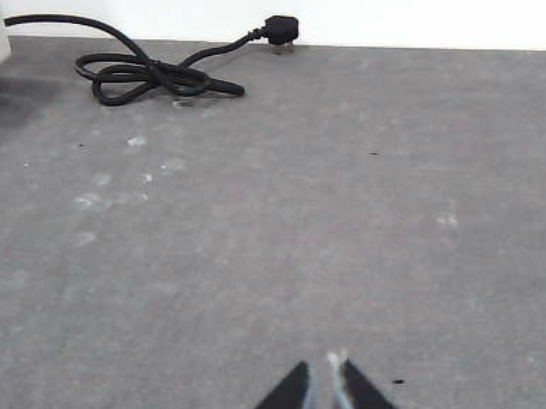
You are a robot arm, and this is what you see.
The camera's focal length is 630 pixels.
The spot at pixel (453, 302) or the spot at pixel (54, 174): which one is farther away from the camera? Reply in plain English.

I'd go with the spot at pixel (54, 174).

Camera-to-spot at pixel (231, 33) range? Reply in plain English.

Its depth is about 74.8 cm.

From the camera, how far is the spot at pixel (338, 273)? Reply in plain English.

The depth is 35.8 cm.

What is the depth separation between the spot at pixel (65, 186) and the spot at pixel (328, 73), the farther of the two? Reply in plain English.

I'd say 20.6 cm.

How far away from the viewer does the spot at pixel (284, 101) sit? Reply in plain English.

It's 58.7 cm away.

Judging from the image, how far is the spot at pixel (54, 174) from the spot at pixel (65, 186)? Reply in plain English.

About 1.9 cm, straight-line.

